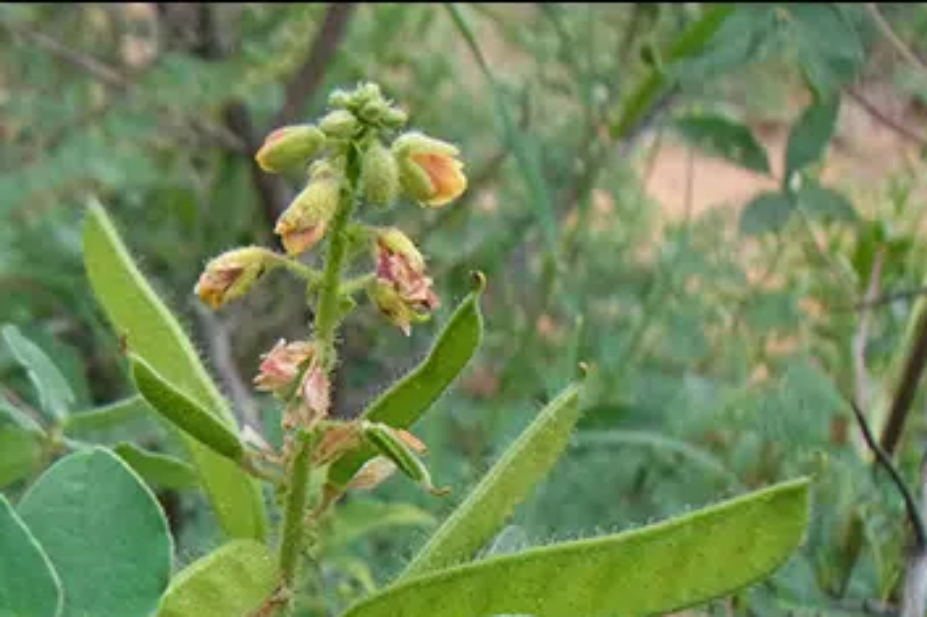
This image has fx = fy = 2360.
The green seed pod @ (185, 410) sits 21 centimeters from the camera.
